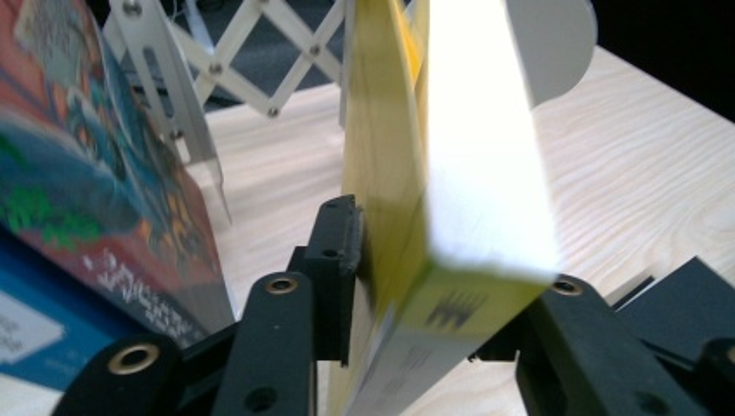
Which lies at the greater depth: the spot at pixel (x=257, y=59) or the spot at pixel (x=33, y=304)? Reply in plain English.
I think the spot at pixel (x=257, y=59).
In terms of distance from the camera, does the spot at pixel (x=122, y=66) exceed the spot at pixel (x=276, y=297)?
yes
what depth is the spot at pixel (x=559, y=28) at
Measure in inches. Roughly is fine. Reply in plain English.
It's 10 inches away.
